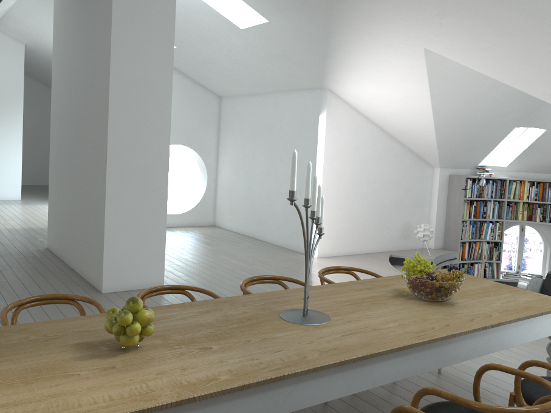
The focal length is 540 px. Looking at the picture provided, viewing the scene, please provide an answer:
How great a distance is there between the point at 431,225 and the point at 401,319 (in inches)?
286

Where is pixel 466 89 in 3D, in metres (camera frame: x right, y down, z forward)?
(2.53, -1.55, 7.07)

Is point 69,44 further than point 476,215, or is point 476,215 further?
point 476,215

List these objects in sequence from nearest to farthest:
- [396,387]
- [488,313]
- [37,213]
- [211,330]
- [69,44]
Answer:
[211,330] < [488,313] < [396,387] < [69,44] < [37,213]

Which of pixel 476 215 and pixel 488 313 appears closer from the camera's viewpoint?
pixel 488 313

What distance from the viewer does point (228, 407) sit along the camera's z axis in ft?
6.63

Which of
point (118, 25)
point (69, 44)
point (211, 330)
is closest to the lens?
point (211, 330)

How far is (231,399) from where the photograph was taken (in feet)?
6.64

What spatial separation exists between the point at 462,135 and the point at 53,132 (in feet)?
20.4

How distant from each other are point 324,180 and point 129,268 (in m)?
3.48

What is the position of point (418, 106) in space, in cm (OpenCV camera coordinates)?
(199, -139, 744)

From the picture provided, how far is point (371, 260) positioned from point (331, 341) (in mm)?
6087

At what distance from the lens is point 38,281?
6.17 meters

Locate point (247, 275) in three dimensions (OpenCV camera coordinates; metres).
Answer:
(-0.36, 0.89, 7.01)

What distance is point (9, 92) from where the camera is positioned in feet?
42.9

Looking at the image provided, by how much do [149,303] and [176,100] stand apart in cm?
566

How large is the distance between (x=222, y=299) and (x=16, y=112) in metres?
12.2

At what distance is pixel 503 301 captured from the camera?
3354 mm

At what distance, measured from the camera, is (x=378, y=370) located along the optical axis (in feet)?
8.09

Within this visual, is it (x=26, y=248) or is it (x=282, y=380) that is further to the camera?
(x=26, y=248)

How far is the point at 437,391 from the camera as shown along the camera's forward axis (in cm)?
227

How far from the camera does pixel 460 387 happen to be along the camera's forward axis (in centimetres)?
397

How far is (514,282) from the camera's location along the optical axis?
999 centimetres
